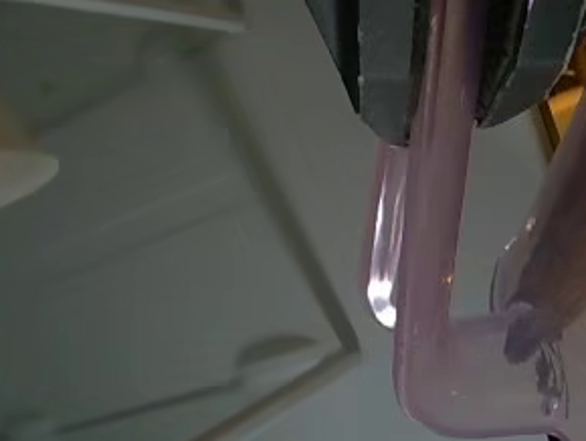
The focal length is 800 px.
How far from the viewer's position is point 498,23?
0.083 metres

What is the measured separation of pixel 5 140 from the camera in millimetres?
308

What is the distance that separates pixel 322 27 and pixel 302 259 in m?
0.332

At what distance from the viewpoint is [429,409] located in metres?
0.118

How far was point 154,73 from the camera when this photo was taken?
1.396 ft

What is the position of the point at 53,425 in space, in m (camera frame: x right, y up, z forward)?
(-0.151, -0.130, 0.518)

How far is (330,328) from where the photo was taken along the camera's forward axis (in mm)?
412

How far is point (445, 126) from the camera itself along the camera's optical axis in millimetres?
93

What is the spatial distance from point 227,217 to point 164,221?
0.138ft

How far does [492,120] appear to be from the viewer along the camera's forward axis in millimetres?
94

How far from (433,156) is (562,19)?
0.076 ft

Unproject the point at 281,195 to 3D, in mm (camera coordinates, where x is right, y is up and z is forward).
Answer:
(-5, 13, 408)

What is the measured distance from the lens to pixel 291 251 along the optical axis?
0.415 meters

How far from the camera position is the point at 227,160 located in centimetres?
41.9

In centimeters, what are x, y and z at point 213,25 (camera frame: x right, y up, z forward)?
(-3.6, 9.0, 37.8)
